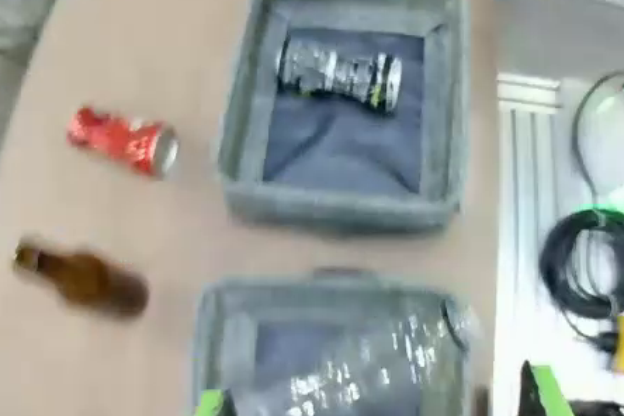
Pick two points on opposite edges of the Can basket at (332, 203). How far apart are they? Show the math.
Real size ≈ 22.6 cm
Opposite edges: (231, 90), (468, 102)
Apparent size = √((468 - 231)² + (102 - 90)²) = 237 px
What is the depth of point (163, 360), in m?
0.48
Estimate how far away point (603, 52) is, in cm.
155.9
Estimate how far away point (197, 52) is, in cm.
55.6
